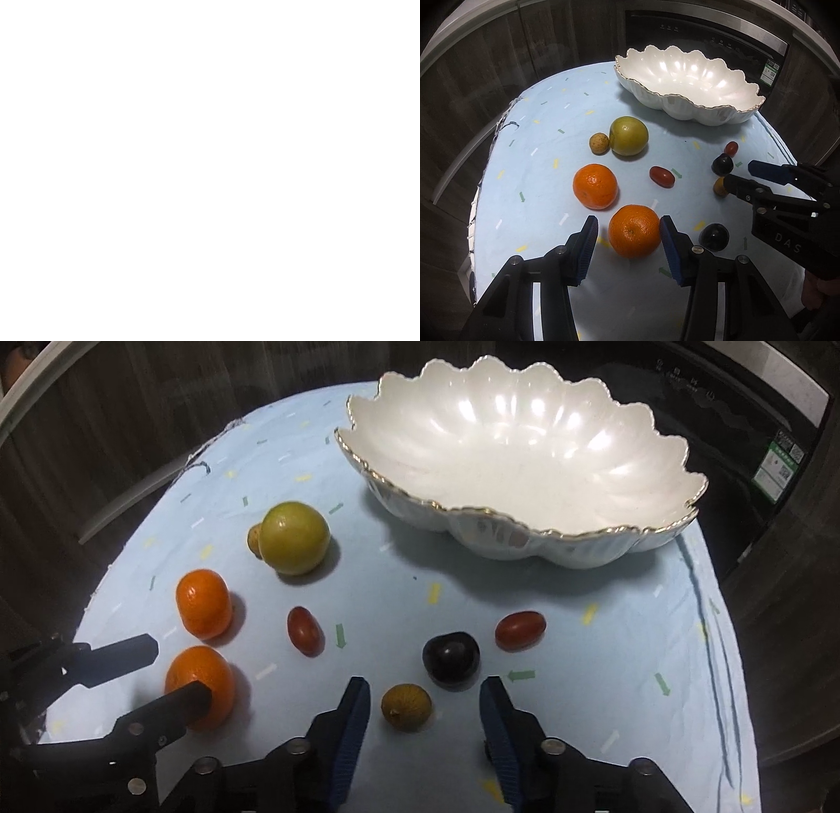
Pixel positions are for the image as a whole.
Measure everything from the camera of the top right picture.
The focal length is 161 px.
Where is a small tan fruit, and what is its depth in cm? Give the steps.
Location: (599, 143)
Edges: (594, 134), (604, 153)
Span in pixels = sqrt((604 - 594)^2 + (153 - 134)^2) = 21 px
Real span ≈ 2.7 cm
Depth = focal length * real span / span in pixels = 161 * 2.7 / 21 = 20.7 cm
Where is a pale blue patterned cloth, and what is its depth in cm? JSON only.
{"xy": [546, 125], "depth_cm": 23.5}
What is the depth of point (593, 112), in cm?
24.7
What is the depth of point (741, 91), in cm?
23.3
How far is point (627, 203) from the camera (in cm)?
16.7
